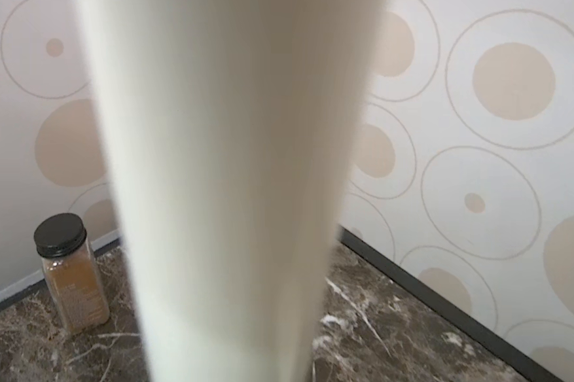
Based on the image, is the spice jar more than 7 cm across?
No

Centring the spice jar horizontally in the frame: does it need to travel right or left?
Right

